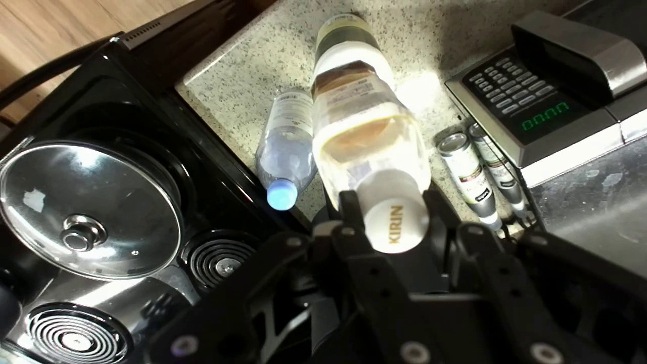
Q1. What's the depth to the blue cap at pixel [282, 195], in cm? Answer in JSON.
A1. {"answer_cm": 39.2}

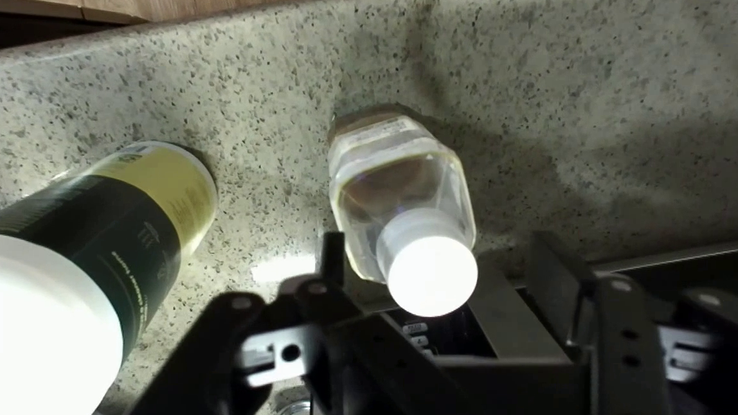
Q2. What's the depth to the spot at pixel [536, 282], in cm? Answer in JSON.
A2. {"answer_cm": 16.4}

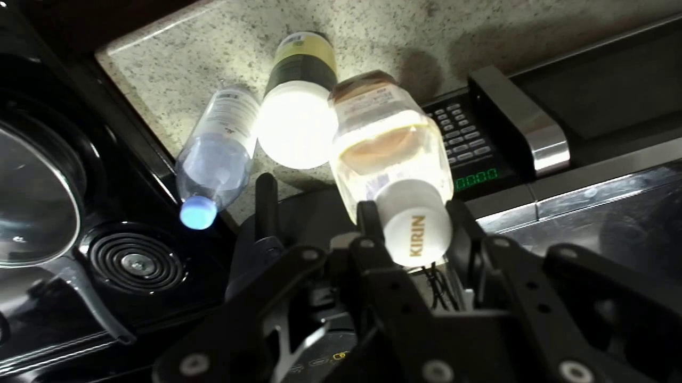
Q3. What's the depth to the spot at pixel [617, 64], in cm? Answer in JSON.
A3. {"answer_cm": 46.6}

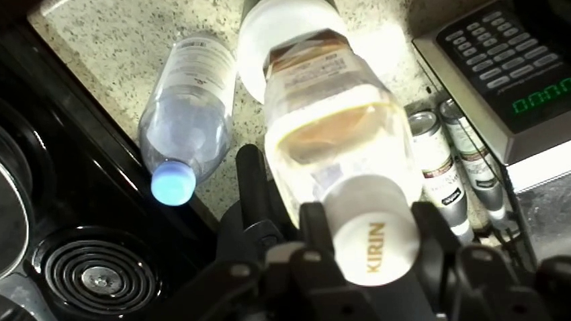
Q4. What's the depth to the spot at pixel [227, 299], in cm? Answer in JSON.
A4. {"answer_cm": 10.6}

